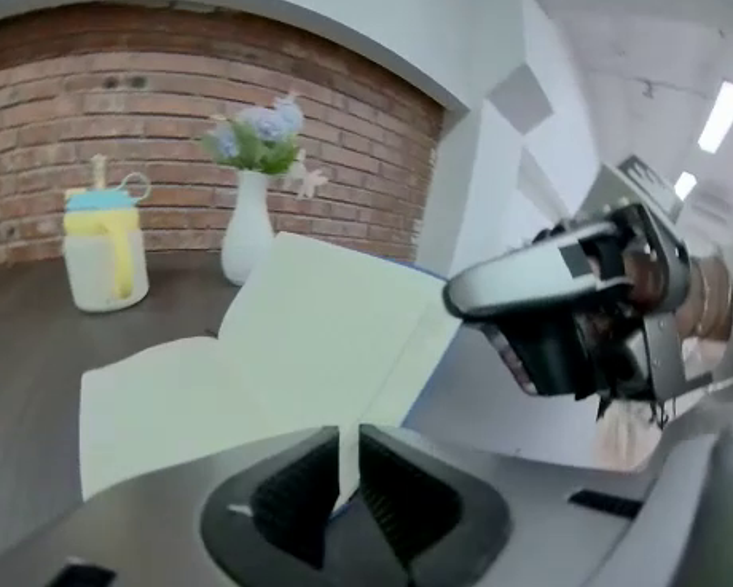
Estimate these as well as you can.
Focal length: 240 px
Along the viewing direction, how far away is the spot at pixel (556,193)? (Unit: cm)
That's 171.4 centimetres.
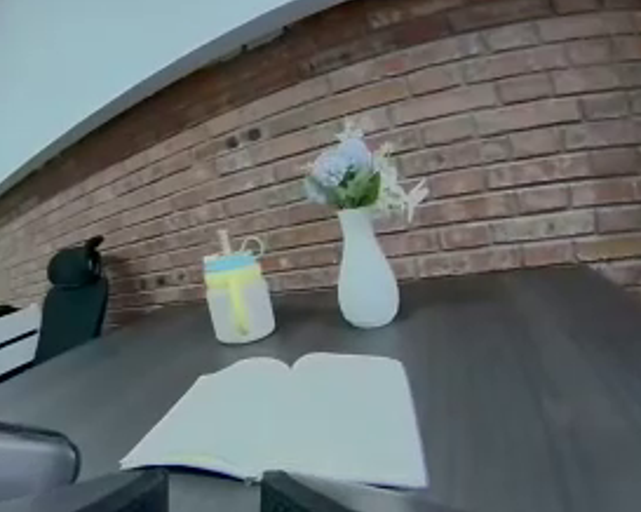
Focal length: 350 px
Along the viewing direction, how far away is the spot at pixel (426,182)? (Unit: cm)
That's 83.1 centimetres.
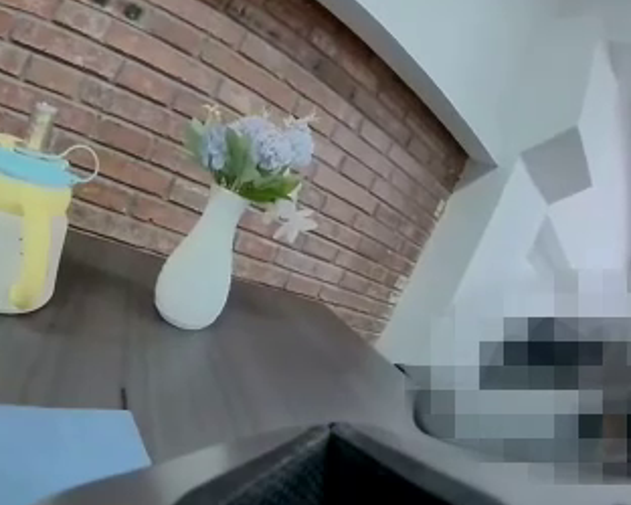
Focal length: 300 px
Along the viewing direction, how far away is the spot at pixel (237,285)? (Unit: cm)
That's 68.2 centimetres.
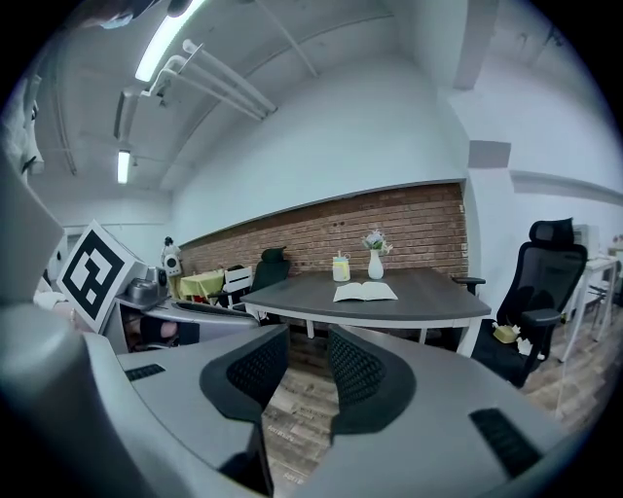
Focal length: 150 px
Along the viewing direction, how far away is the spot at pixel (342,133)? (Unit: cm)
That's 106.7 centimetres.
